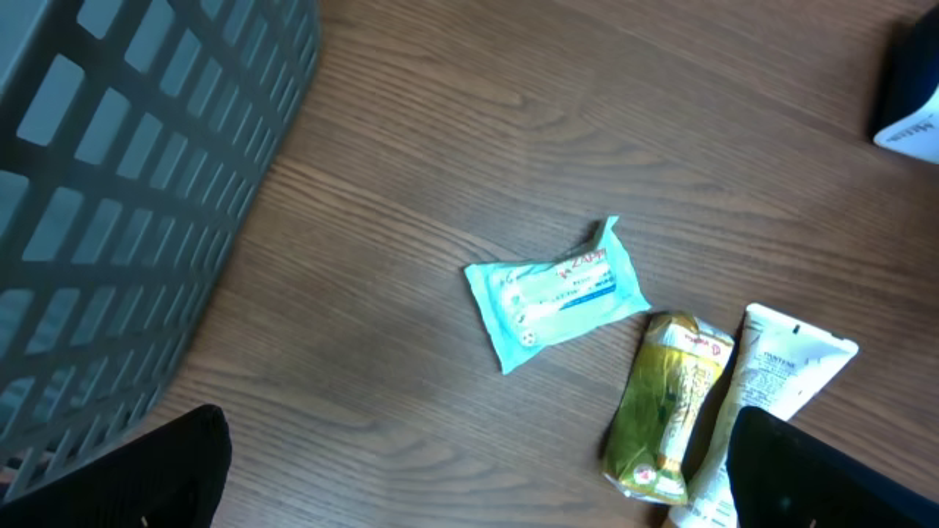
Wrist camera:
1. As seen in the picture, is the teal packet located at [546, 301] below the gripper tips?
No
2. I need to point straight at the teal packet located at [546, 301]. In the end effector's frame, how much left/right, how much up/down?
Right 2.2 inches, down 4.2 inches
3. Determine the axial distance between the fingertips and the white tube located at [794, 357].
8.7 inches
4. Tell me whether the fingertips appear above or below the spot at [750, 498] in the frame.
Above
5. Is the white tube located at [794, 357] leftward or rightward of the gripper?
Right
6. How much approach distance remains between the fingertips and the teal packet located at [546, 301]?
9.1 inches
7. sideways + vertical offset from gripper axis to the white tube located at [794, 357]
Right 9.6 inches, down 5.8 inches
